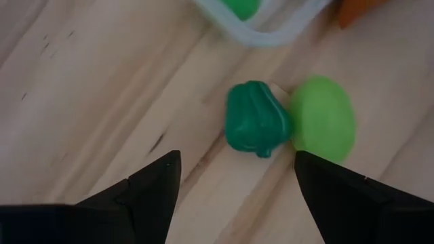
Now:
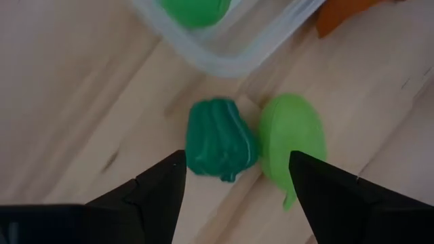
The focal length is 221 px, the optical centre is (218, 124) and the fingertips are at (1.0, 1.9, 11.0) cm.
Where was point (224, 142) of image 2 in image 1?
[261, 117]
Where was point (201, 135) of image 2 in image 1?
[239, 111]
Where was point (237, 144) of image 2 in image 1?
[272, 119]
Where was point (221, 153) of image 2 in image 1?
[258, 127]
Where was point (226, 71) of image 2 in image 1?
[265, 41]
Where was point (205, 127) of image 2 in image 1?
[243, 104]
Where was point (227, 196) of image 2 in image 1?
[263, 176]
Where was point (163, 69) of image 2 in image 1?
[205, 60]
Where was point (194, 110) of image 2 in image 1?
[232, 91]
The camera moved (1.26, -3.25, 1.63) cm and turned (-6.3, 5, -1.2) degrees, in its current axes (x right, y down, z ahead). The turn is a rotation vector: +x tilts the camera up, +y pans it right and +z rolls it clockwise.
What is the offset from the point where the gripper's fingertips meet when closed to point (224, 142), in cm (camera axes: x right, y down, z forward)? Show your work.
In image 1: (261, 117)
Lens distortion: small
Corrected for the turn = (261, 117) rotated by (6.3, -5, 1.2) degrees = (242, 93)
Shift in y = 93 - 142 = -49 px
Pixels from centre = 93 - 124 = -31 px
Depth = (focal length * move down - pixels from centre * move ahead) / shift = (221 * (-3.25) - (-31) * 1.63) / (-49) = (-718.25 - (-50.53)) / (-49) = -667.72 / (-49) = 13.6 cm
Right of the camera = (x - centre x) * depth / focal length = (224 - 218) * 13.6 / 221 = 0.4 cm
Down from the camera = (y - centre y) * depth / focal length = (142 - 124) * 13.6 / 221 = 1.1 cm
From the fingertips = (right, down, depth) - fingertips = (0.4, 1.1, 13.6) - (1.0, 1.9, 11.0) = (-0.6, -0.8, 2.6) cm
Is that point where the fingertips would close? no
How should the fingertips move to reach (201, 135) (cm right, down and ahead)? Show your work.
In image 1: (239, 111)
Lens distortion: small
Corrected for the turn = (239, 111) rotated by (6.3, -5, 1.2) degrees = (220, 87)
Shift in y = 87 - 135 = -48 px
Pixels from centre = 87 - 124 = -37 px
Depth = (focal length * move down - pixels from centre * move ahead) / shift = (221 * (-3.25) - (-37) * 1.63) / (-48) = (-718.25 - (-60.31)) / (-48) = -657.94 / (-48) = 13.7 cm
Right of the camera = (x - centre x) * depth / focal length = (201 - 218) * 13.7 / 221 = -1.1 cm
Down from the camera = (y - centre y) * depth / focal length = (135 - 124) * 13.7 / 221 = 0.7 cm
From the fingertips = (right, down, depth) - fingertips = (-1.1, 0.7, 13.7) - (1.0, 1.9, 11.0) = (-2.1, -1.2, 2.7) cm
Is that point where the fingertips would close? no
